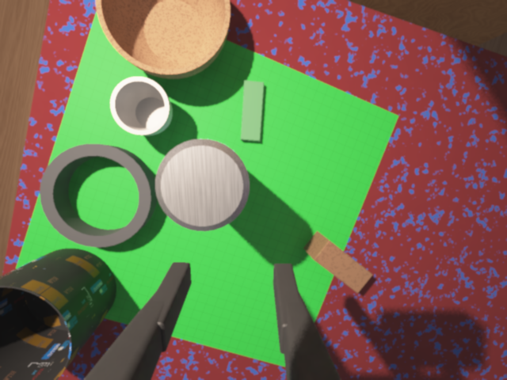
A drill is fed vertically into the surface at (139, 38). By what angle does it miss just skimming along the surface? 49 deg
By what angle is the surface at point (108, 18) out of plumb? 5 deg
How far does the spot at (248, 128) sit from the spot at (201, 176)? 5.4 inches
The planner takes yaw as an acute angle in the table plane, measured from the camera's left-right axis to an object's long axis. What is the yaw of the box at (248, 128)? 86 deg
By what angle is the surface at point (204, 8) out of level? 44 deg
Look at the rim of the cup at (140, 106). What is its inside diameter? 1.6 inches
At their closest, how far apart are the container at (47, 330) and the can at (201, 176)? 4.7 inches
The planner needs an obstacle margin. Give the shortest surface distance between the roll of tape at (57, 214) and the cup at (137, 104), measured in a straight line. 0.8 inches
